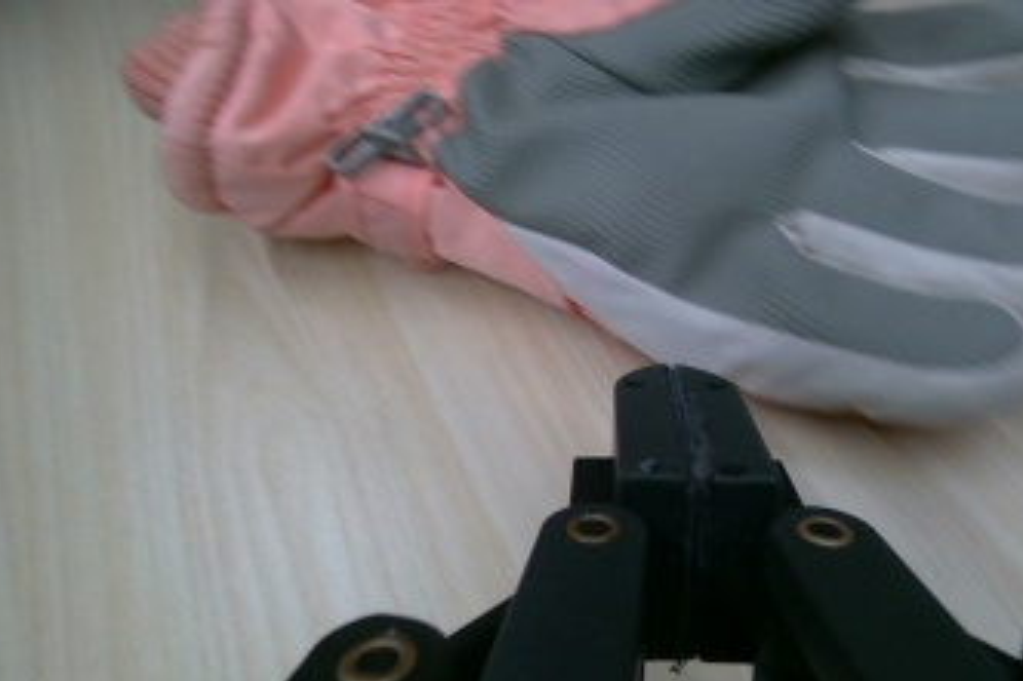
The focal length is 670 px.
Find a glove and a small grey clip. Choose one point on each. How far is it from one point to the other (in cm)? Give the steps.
Glove: at (824, 223), depth ≈ 13.5 cm
Small grey clip: at (383, 140), depth ≈ 14.9 cm
Difference across the image ≈ 9.6 cm
Depth difference = 14.9 - 13.5 = 1.4 cm
Distance = sqrt(difference across the image^2 + depth difference^2) = sqrt(9.6^2 + 1.4^2) = 9.7 cm
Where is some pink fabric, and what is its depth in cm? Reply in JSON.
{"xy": [260, 78], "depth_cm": 15.0}
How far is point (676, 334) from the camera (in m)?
0.133
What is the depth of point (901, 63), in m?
0.162
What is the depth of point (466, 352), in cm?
15.7
